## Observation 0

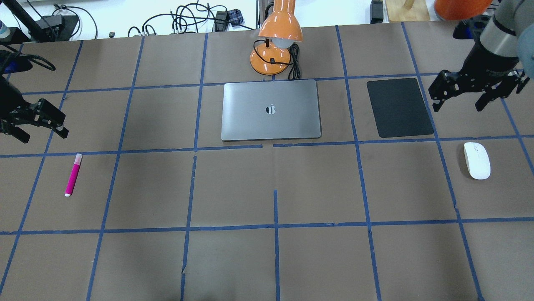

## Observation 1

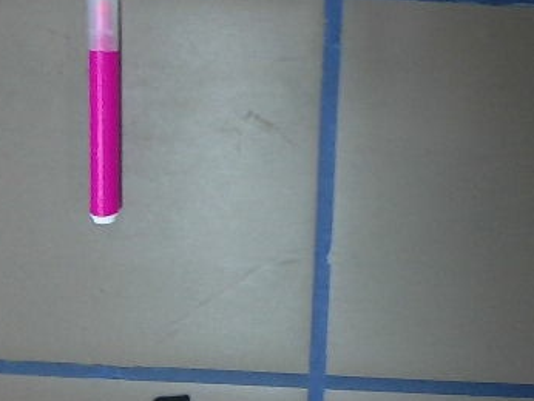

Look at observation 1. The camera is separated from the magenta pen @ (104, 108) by 16.0 in.
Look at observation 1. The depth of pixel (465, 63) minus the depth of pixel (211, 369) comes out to -2.9 in.
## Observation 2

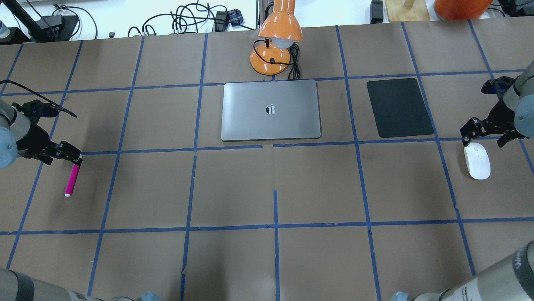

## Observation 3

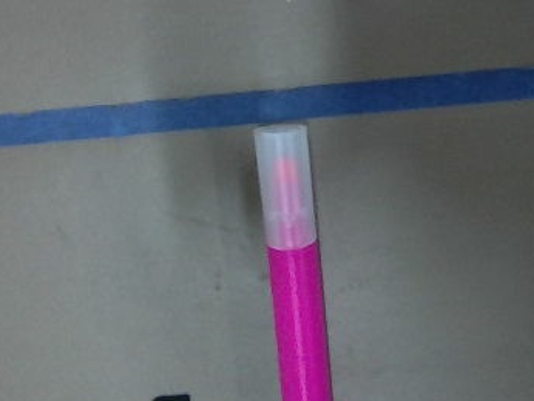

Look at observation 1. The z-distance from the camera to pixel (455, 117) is 15.5 in.
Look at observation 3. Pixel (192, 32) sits 8.4 in from the camera.
